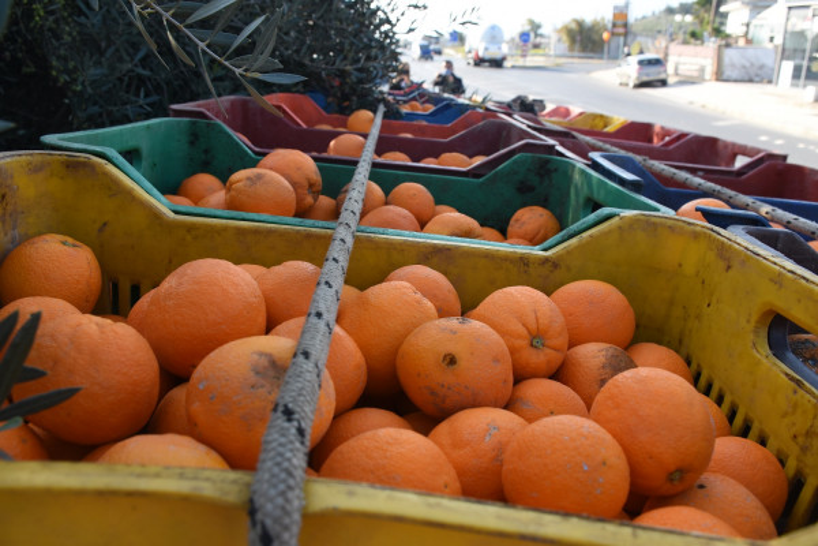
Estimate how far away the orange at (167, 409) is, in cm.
36.6
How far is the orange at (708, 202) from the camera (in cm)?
74.6
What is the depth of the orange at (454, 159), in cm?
102.2
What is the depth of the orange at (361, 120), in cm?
126.3
